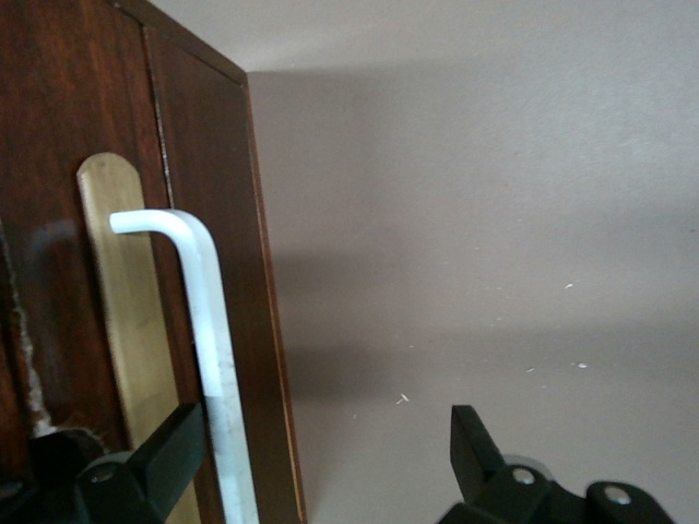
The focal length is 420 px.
**Tell me how far into the scene the handle at (213, 329) sits, measured from the camera. Measure in centimeters.**
14.7 centimetres

**Tell me how far into the scene the point at (91, 226) sits, measured from the camera. Measure in centimeters.**
13.8 centimetres

**Tell me how far into the scene the drawer at (60, 251) sits, measured from the camera. Measure in centimeters.**
12.8 centimetres

**Tell me how far into the scene the brass plate at (121, 329) sits, measured from the camera. Measure in centimeters.**
14.7 centimetres

**Tell me how far into the scene the point at (66, 336) sits, measured from the camera. Measure in centimeters.**
12.7 centimetres

**Tell me how far into the scene the point at (476, 112) sits, measured from the camera. Measure in centimeters.**
26.6 centimetres

